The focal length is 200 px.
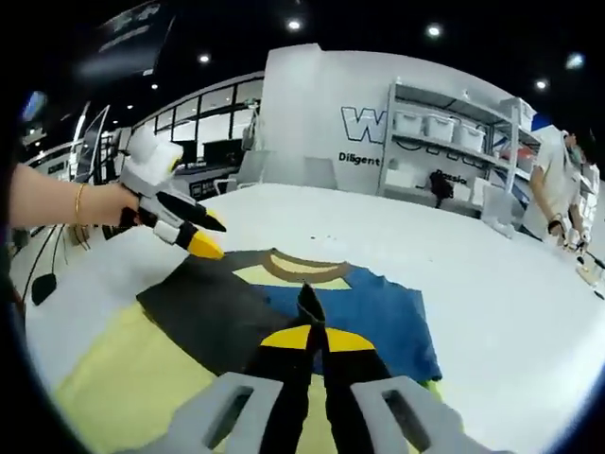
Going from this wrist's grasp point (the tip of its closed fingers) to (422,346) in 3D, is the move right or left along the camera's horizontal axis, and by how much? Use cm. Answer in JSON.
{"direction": "right", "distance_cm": 9.6}

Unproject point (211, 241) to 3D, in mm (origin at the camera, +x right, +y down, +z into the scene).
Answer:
(-134, 7, 236)

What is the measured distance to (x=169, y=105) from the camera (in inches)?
116.51

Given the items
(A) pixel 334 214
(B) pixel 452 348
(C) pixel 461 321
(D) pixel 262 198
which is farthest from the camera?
(D) pixel 262 198

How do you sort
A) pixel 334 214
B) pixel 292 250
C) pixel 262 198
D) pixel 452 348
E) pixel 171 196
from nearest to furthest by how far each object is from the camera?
pixel 452 348
pixel 171 196
pixel 292 250
pixel 334 214
pixel 262 198

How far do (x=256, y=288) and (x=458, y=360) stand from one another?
0.825 feet

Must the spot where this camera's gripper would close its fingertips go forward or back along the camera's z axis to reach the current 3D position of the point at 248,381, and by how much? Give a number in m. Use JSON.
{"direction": "back", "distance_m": 0.071}

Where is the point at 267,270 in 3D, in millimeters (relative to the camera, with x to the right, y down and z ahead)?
(-65, 49, 276)

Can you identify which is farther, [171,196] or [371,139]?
[371,139]

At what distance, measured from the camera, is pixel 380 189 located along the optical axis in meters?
1.826

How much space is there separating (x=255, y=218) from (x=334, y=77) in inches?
99.60

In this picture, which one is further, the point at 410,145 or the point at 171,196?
the point at 410,145

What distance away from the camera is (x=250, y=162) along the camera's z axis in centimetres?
195.9

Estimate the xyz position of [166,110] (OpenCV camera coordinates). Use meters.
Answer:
(-3.555, -3.060, 3.093)

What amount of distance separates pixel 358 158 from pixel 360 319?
244.2 cm

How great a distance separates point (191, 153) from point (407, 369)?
119.51 inches

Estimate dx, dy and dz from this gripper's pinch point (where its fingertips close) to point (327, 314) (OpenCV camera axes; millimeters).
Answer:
(4, 30, 78)

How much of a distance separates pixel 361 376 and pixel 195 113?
4.656 metres

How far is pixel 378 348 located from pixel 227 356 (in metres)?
0.140

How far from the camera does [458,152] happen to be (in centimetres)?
182.6

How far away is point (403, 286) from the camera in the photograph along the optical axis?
26.4 cm

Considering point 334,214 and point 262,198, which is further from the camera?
point 262,198

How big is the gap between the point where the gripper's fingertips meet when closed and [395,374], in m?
0.088

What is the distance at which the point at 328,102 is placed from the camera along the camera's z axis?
2138 millimetres

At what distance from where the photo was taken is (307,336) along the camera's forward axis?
9.6 cm

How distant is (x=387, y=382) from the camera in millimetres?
56

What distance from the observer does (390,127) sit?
5.186 ft
